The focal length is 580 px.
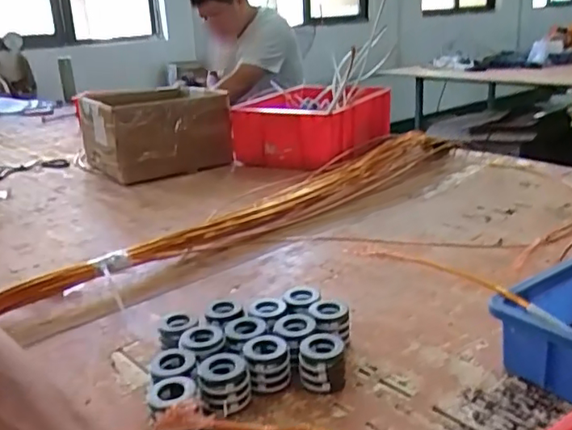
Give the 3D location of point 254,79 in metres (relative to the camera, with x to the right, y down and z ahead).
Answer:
(-0.134, -0.569, 2.424)

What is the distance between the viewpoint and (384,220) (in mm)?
1107

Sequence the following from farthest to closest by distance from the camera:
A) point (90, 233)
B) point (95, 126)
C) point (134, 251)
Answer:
point (95, 126) > point (90, 233) > point (134, 251)

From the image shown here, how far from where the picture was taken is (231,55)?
8.028 feet

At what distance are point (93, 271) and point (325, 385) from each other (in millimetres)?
429

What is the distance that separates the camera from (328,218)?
115.9 cm

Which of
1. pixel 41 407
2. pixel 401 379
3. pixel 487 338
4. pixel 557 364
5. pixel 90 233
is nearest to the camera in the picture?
pixel 41 407

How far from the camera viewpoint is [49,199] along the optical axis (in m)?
1.40

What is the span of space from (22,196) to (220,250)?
699 millimetres

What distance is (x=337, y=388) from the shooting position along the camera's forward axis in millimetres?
591

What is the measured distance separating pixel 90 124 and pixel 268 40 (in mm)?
1028

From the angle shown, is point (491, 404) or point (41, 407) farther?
point (491, 404)

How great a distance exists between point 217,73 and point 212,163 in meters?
1.10

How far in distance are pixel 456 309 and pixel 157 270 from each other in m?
0.46

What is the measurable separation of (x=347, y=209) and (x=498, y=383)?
2.070 ft

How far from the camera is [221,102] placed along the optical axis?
1.56m

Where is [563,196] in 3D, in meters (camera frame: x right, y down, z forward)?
(0.548, -0.037, 1.136)

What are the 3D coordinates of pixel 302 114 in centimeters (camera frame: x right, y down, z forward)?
(4.3, -26.1, 149.4)

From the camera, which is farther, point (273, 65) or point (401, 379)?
point (273, 65)

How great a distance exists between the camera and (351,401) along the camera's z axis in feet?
1.89

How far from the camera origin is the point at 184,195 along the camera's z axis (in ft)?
4.47

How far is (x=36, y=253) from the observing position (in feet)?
3.55

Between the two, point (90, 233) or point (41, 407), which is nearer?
point (41, 407)
